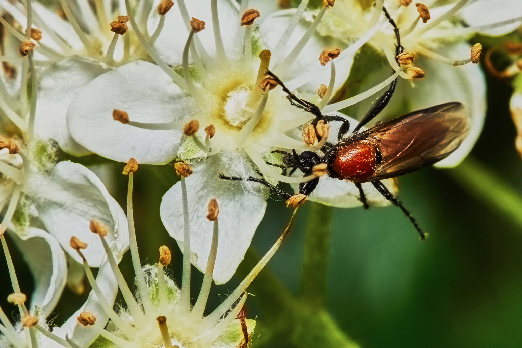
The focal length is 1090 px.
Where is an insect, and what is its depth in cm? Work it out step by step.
Pixel: (377, 145)
Edge pixels: (220, 176), (469, 124)
Size in pixels = sqrt((469 - 220)^2 + (176 - 124)^2) = 254 px
True size: about 1.0 cm
Distance from the camera = focal length * true size / size in pixels = 1090 * 1.0 / 254 = 4.3 cm
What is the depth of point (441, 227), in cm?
5.3
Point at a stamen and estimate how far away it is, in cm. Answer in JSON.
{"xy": [134, 242], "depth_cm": 4.0}
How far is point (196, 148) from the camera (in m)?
0.04
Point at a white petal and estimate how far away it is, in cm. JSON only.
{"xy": [230, 217], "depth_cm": 4.1}
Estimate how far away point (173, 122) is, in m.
0.04
